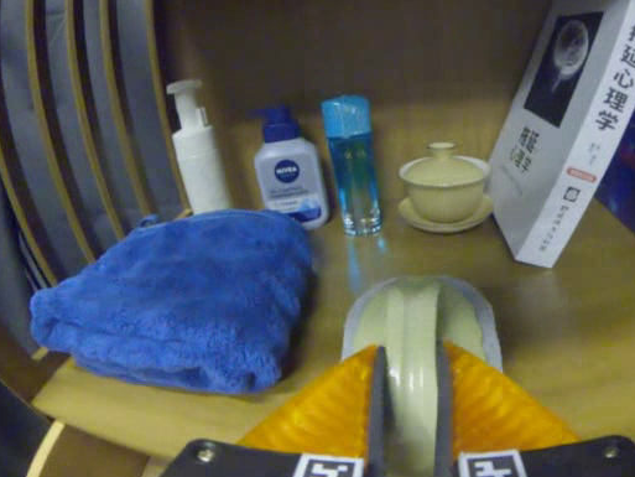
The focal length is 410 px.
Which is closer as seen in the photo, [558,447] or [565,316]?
[558,447]

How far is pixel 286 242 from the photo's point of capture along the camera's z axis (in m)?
0.284

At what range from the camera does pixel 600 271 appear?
0.806 ft

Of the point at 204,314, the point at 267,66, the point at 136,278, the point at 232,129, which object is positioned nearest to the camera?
the point at 204,314

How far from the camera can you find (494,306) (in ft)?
0.814

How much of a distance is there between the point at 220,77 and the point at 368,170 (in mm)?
219

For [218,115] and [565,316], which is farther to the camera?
[218,115]

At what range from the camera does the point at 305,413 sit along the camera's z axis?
0.332ft

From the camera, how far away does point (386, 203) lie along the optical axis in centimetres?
43.0

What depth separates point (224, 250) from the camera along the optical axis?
10.56 inches

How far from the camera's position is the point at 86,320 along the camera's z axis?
0.219 metres

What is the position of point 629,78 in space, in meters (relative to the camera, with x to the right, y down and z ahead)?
(0.194, -0.115, 0.182)

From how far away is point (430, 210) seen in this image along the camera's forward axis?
0.330 m

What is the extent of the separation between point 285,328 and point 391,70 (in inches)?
12.16

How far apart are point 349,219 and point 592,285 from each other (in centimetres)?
22.1

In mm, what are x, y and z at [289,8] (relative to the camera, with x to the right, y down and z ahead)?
(-44, -270, 361)

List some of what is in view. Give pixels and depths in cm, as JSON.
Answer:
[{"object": "saucer", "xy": [446, 223], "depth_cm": 33.6}, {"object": "folded blue towel", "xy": [181, 296], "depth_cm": 22.2}]

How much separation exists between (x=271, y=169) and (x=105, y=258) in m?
0.178
